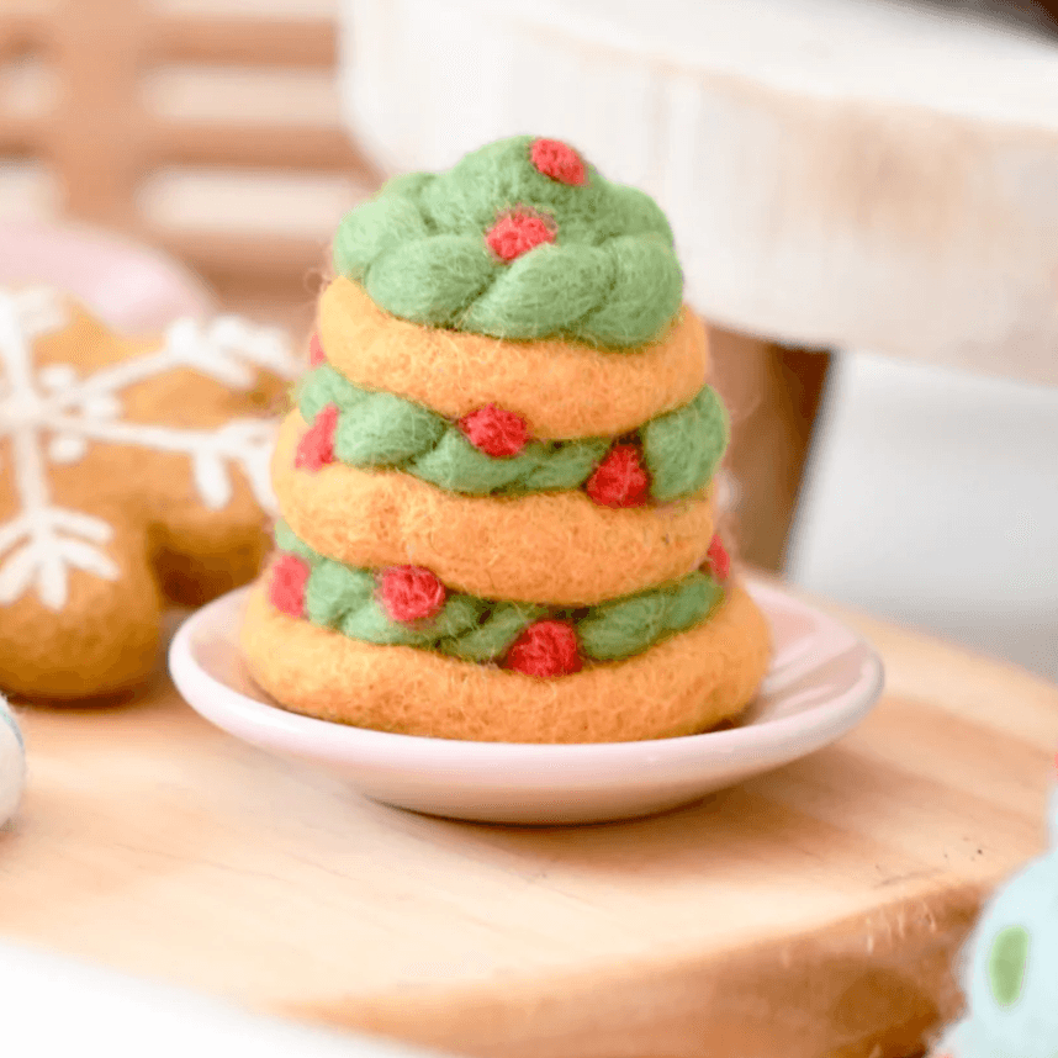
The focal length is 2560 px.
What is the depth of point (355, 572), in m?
0.33
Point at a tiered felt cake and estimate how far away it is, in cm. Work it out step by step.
Location: (504, 472)
Edges: (500, 142), (509, 739)
Size in the image = sqrt((509 - 500)^2 + (739 - 142)^2) = 597 px
Real size: about 7.5 cm
Depth = focal length * real size / size in the image = 2560 * 7.5 / 597 = 32.2 cm
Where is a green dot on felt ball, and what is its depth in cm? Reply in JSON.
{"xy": [1008, 964], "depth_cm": 26.3}
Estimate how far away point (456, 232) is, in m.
0.32
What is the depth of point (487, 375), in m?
0.31
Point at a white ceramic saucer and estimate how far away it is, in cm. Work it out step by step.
Location: (549, 775)
Edges: (204, 715), (860, 720)
Size in the image = sqrt((860 - 204)^2 + (720 - 715)^2) = 656 px
Real size: about 8.2 cm
Depth = focal length * real size / size in the image = 2560 * 8.2 / 656 = 32.0 cm
